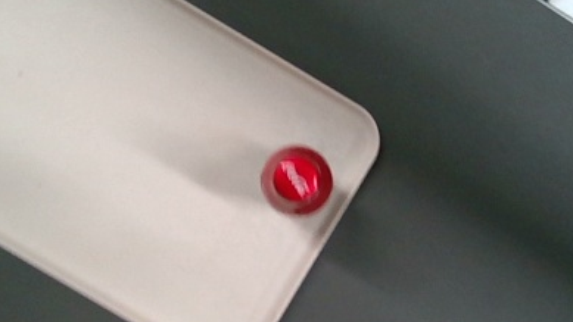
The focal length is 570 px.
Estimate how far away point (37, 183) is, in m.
0.505
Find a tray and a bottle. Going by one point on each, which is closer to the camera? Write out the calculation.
Tray: pixel (96, 96), depth ≈ 50.6 cm
Bottle: pixel (298, 178), depth ≈ 38.0 cm
Comparison: 38.0 < 50.6
Closer: bottle
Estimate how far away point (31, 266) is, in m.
0.507
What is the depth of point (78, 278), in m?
0.507
